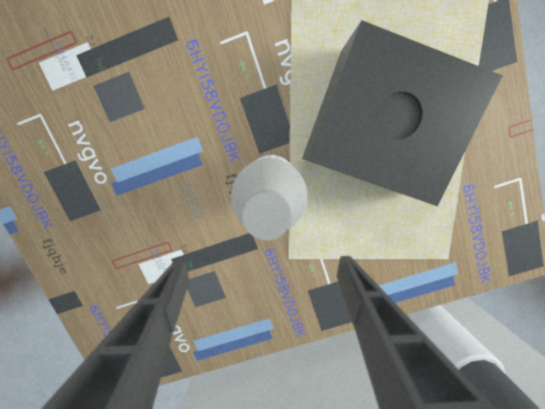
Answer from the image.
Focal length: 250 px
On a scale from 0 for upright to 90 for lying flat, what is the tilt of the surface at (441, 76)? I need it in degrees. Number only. 90
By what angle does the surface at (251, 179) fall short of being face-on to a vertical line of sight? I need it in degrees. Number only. 65
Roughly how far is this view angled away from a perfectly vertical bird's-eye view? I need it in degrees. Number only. 12
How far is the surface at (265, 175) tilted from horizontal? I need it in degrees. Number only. 65
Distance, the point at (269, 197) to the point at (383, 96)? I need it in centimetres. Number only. 19
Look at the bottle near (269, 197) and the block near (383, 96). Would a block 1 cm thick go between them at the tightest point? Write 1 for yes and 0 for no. 1
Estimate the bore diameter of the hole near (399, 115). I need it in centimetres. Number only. 5
